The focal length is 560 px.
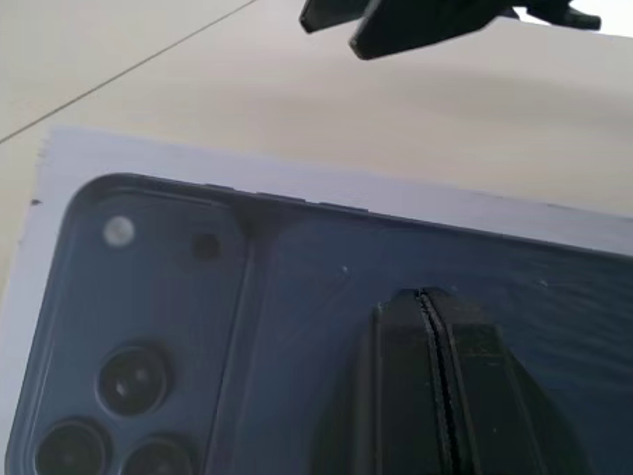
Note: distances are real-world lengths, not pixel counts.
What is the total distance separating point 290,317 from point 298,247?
0.01 meters

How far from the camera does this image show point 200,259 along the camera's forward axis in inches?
4.52

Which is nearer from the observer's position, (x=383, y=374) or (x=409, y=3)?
(x=383, y=374)

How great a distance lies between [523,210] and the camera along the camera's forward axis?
0.352 ft

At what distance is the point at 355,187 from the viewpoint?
11.3 cm

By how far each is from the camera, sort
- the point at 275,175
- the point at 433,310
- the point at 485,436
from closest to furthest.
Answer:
the point at 485,436, the point at 433,310, the point at 275,175

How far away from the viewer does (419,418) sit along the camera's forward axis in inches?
2.44

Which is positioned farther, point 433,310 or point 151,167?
point 151,167

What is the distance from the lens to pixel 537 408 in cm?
6.4

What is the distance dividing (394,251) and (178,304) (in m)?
0.04

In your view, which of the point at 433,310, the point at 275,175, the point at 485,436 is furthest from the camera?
the point at 275,175

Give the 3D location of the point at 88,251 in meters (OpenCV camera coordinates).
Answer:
(-0.047, 0.003, 0.119)

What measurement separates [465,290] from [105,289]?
2.87 inches

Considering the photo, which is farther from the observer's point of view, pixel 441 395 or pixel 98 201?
pixel 98 201

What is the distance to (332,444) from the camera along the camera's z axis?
0.06 meters

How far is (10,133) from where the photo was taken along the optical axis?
29.7 cm

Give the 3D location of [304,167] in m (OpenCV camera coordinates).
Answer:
(-0.002, -0.014, 0.114)

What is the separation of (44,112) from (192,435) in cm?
26.7

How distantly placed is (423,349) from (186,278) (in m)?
0.06

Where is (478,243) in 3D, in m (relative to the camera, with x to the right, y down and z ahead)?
(0.032, 0.001, 0.108)

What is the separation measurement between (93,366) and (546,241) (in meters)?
0.09

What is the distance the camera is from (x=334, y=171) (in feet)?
0.37

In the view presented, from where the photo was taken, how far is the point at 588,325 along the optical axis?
103 mm
